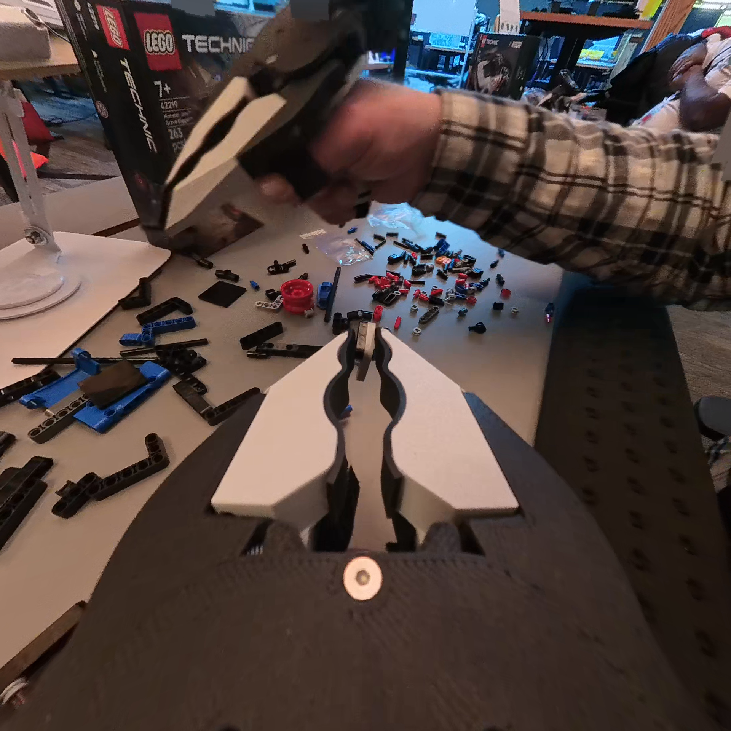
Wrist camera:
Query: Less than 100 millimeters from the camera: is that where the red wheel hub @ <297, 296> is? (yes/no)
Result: No.
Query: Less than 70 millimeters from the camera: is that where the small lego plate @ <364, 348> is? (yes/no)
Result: No.
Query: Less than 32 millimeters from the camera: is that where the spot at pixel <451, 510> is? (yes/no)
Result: No.
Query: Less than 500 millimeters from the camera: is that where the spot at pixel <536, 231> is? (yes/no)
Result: Yes.
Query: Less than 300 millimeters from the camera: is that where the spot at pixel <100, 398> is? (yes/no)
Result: Yes.
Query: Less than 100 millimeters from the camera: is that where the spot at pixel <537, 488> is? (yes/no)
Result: Yes.
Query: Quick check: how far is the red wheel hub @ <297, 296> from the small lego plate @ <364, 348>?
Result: About 179 millimeters.
